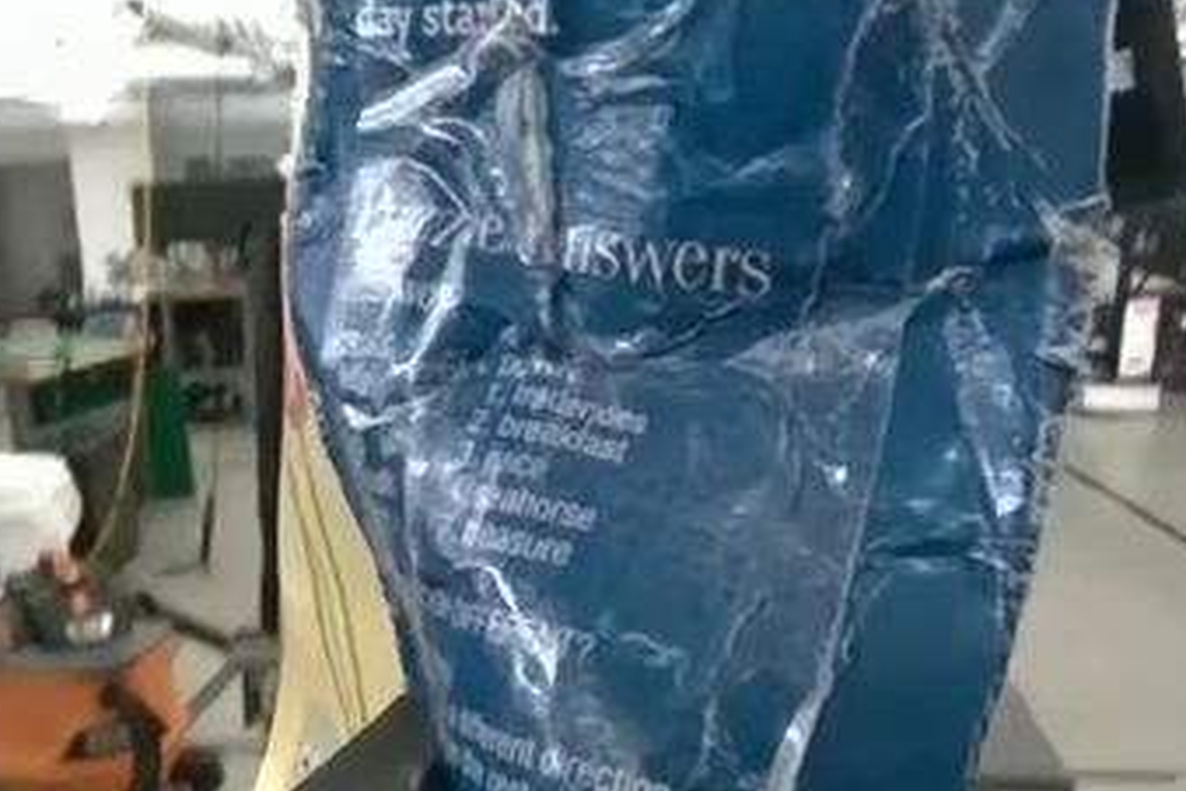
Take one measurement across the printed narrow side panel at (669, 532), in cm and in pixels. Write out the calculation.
True size ≈ 4.3 cm
Edges: (369, 532), (1040, 532)
Size in the image = 1040 - 369 = 671 px
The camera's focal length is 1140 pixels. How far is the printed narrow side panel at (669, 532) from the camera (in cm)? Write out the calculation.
Depth = focal length × true size / size in the image = 1140 × 4.3 / 671 = 7.3 cm
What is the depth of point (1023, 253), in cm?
6.7
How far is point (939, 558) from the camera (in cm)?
6.8
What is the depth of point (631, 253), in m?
0.069
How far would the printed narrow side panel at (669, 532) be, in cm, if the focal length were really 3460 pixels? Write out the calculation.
Depth = focal length × true size / size in the image = 3460 × 4.3 / 671 = 22.2 cm
